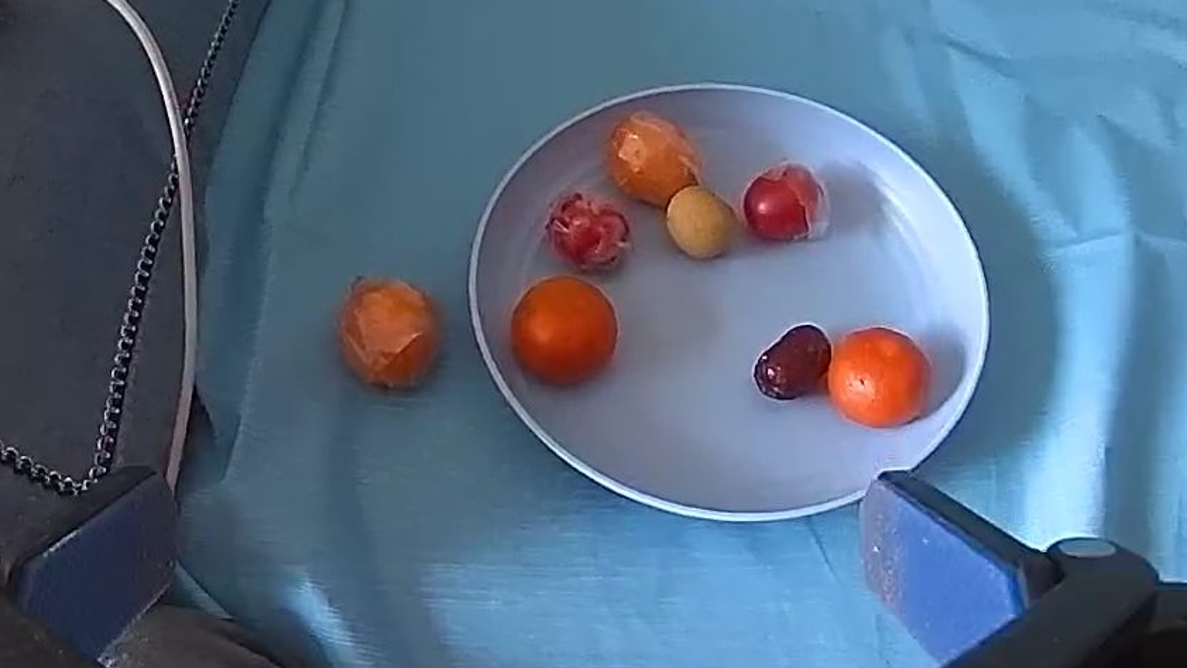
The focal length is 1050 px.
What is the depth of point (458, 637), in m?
0.331
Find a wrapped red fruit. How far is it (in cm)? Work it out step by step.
Location: (586, 232)
Opposite edges: (546, 220), (628, 247)
Apparent size = sqrt((628 - 546)**2 + (247 - 220)**2) = 86 px
True size ~ 3.3 cm
Depth = focal length * true size / apparent size = 1050 * 3.3 / 86 = 40.3 cm
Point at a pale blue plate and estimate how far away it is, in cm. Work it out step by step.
Location: (895, 201)
Opposite edges: (469, 251), (985, 355)
Apparent size = sqrt((985 - 469)**2 + (355 - 251)**2) = 526 px
True size ~ 19.8 cm
Depth = focal length * true size / apparent size = 1050 * 19.8 / 526 = 39.5 cm
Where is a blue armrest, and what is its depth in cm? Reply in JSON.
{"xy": [20, 185], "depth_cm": 30.1}
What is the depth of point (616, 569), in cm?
34.4
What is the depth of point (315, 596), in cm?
32.8
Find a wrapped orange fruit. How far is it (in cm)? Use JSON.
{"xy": [651, 154], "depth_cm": 41.7}
